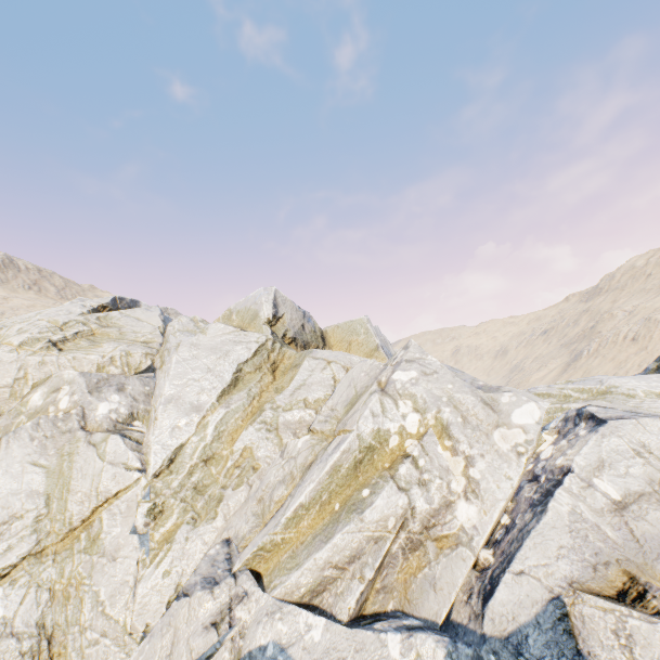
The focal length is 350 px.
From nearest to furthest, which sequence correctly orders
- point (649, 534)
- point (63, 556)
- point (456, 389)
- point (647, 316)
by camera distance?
point (649, 534), point (456, 389), point (63, 556), point (647, 316)

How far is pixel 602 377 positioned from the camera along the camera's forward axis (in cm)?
1606

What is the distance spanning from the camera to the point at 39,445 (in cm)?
1372

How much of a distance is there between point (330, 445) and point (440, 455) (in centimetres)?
304

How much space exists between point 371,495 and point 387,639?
2646 mm

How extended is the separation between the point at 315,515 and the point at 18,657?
33.1ft

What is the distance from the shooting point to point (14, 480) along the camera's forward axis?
1290 centimetres

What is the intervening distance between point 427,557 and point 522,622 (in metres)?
1.88

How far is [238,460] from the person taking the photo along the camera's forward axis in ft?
41.3

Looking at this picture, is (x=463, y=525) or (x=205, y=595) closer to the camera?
(x=463, y=525)

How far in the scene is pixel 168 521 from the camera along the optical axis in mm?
11424

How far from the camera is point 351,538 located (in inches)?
280

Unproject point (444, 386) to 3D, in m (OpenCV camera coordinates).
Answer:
(3.25, 1.62, 9.73)

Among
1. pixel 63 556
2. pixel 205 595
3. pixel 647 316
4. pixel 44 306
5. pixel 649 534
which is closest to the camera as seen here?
pixel 649 534

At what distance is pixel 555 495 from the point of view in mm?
6663

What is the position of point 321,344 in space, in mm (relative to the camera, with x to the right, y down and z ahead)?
(-509, 909, 20899)

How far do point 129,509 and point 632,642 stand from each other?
1309 cm

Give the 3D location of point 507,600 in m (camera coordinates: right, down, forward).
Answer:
(3.01, 4.60, 5.76)

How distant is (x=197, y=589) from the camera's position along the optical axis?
807cm

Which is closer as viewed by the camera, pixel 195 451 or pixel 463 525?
pixel 463 525

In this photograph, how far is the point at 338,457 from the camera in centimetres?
852

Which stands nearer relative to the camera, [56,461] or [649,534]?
[649,534]

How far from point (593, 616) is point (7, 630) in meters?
15.3
